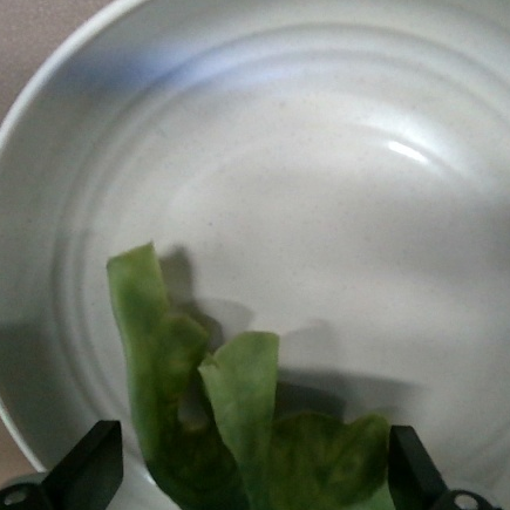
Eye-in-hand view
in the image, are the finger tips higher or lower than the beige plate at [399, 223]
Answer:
lower
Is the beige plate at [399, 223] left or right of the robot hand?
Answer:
right
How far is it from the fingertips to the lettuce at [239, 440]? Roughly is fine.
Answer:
0.05 meters
